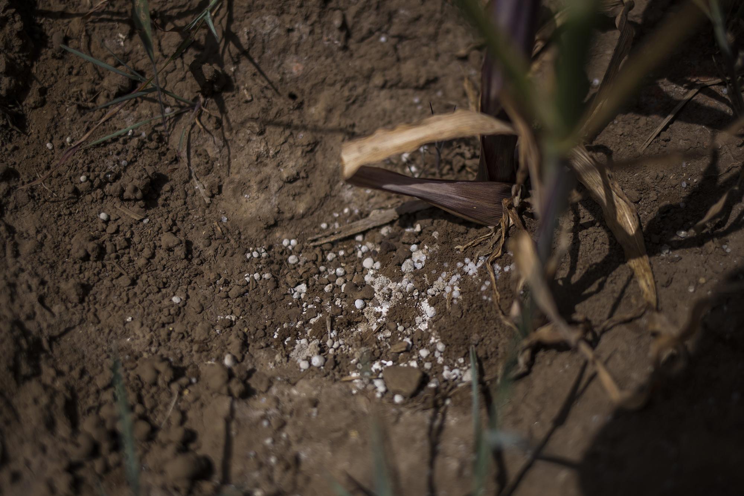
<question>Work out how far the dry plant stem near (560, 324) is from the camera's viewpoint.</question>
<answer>27.0cm</answer>
